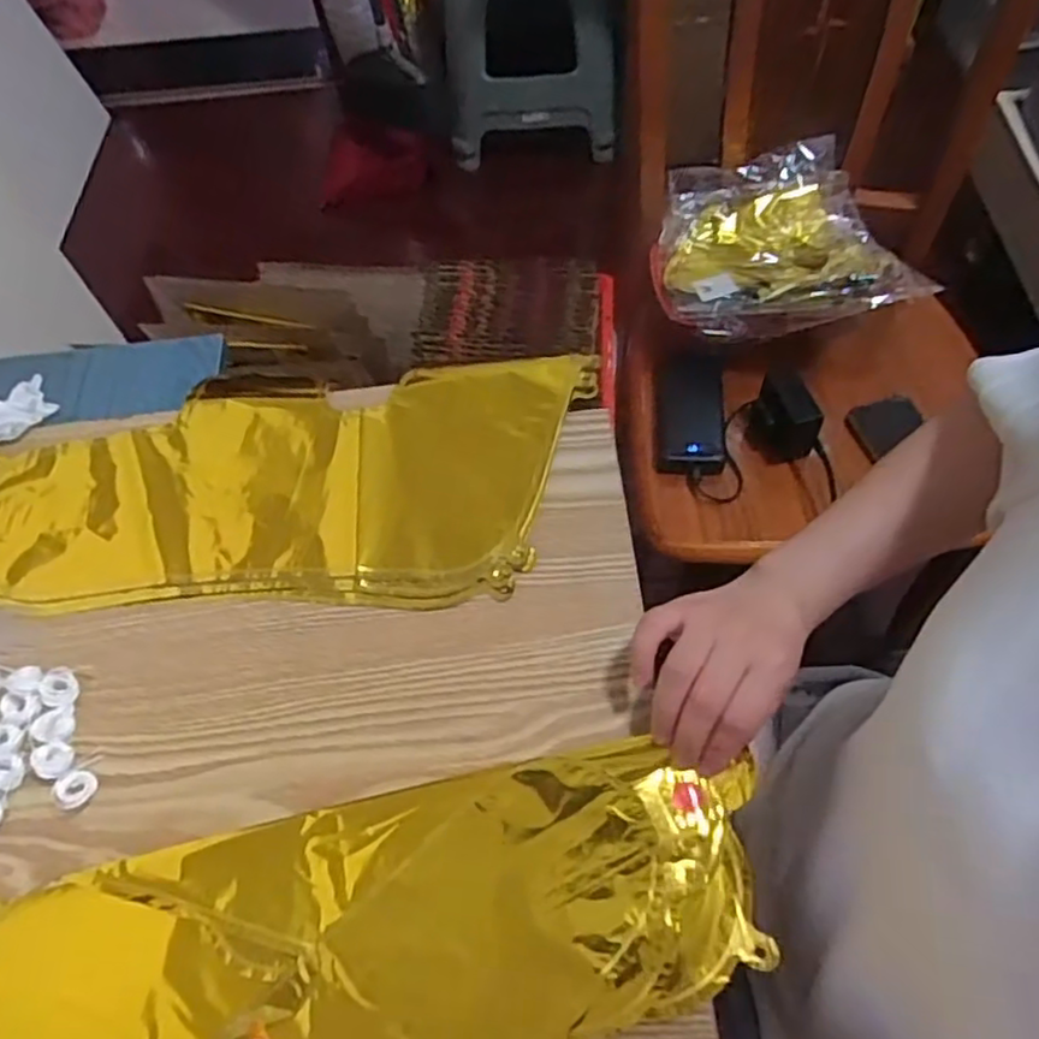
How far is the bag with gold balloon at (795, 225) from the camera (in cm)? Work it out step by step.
Edges: (662, 309), (893, 252)
Physical size ≈ 27.8 cm
Size in the image = √((893 - 662)² + (309 - 252)²) = 238 px
Focal length ≈ 790 px
Distance from the camera = focal length · physical size / size in the image = 790 · 27.8 / 238 = 92.3 cm
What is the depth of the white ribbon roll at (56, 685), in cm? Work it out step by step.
Edges: (38, 687), (79, 687)
Physical size ≈ 2.4 cm
Size in the image = 79 - 38 = 41 px
Distance from the camera = focal length · physical size / size in the image = 790 · 2.4 / 41 = 46.2 cm
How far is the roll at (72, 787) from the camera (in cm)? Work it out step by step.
Edges: (56, 802), (96, 776)
Physical size ≈ 2.6 cm
Size in the image = √((96 - 56)² + (802 - 776)²) = 48 px
Distance from the camera = focal length · physical size / size in the image = 790 · 2.6 / 48 = 42.8 cm
